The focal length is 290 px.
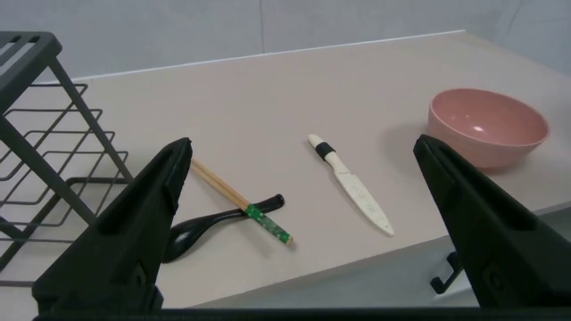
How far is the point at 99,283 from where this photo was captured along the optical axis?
0.07m

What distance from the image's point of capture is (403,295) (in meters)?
0.48

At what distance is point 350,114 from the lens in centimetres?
54.1

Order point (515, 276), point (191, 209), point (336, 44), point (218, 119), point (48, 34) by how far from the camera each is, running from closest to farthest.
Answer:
point (515, 276), point (48, 34), point (191, 209), point (218, 119), point (336, 44)

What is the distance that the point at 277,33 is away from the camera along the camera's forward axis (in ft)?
2.44

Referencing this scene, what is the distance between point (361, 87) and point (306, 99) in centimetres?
12.8

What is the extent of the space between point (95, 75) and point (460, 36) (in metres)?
1.00

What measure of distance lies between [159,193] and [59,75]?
0.25m

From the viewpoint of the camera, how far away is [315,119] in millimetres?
532

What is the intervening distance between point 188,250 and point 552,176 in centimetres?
50.3

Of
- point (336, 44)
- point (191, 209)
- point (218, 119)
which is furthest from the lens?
point (336, 44)

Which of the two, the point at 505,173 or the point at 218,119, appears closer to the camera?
the point at 505,173

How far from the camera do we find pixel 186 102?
585mm

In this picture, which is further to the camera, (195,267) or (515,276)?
(195,267)

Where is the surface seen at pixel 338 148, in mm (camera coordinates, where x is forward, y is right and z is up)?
(466, 86, 27)

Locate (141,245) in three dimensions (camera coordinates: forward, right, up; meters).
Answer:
(0.083, -0.041, -0.023)

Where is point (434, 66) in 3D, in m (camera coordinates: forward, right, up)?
(0.698, 0.359, 0.238)

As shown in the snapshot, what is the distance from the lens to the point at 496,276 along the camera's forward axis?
82 millimetres

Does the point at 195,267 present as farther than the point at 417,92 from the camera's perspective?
No

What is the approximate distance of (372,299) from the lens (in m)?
0.45

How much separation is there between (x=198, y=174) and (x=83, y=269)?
0.36 metres

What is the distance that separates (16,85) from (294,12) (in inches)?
24.99

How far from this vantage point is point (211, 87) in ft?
2.08
